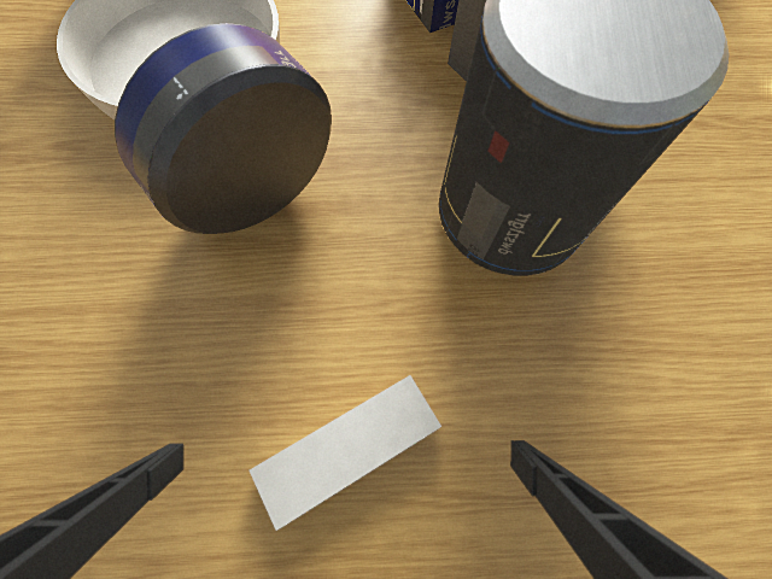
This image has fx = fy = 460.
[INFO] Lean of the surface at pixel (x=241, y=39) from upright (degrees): 64
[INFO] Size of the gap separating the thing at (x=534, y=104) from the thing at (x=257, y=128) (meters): 0.055
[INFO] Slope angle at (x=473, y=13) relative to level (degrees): 90
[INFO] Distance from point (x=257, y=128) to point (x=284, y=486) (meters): 0.137
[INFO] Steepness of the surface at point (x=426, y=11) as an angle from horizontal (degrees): 89
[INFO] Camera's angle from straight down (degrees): 22
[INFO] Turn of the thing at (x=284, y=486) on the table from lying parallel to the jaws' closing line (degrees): 30
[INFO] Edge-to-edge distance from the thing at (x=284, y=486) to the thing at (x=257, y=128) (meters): 0.099
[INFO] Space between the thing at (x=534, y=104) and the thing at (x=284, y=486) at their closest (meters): 0.065
